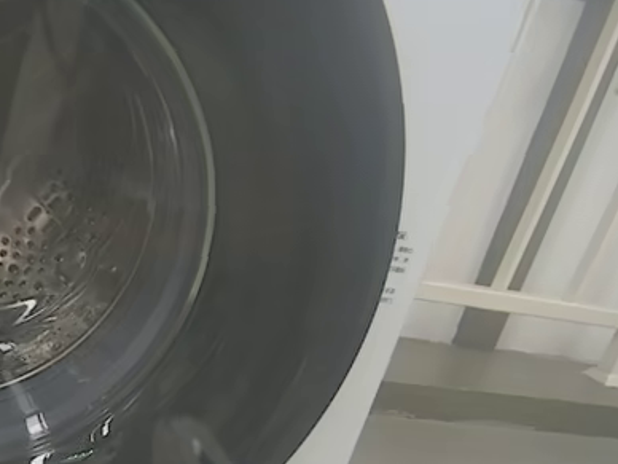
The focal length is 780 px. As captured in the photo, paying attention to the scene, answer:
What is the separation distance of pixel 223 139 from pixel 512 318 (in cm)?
144.2

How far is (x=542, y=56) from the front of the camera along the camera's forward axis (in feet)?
5.174

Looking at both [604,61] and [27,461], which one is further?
[604,61]

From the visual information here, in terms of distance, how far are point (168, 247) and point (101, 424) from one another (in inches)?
4.49

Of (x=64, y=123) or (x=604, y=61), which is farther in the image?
(x=604, y=61)

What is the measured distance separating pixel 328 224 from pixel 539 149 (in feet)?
4.189

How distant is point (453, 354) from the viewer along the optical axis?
1.718 meters

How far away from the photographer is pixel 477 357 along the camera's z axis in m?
1.732

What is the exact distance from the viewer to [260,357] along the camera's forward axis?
0.457 m

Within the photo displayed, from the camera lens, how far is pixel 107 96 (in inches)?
16.48

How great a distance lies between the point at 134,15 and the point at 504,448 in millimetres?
1265

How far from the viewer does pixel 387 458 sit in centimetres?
131.9

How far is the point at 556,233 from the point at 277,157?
1344 millimetres

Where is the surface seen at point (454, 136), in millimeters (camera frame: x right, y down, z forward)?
(76, -52, 501)

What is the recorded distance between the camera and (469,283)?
1.719 m

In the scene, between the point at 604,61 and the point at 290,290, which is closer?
the point at 290,290

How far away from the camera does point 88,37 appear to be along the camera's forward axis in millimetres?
397

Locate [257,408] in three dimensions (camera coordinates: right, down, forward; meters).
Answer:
(-0.028, 0.101, 0.464)

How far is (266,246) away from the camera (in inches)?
17.40

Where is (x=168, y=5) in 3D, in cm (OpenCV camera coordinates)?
(-6.5, -10.7, 38.5)

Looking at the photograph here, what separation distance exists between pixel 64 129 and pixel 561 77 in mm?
1318
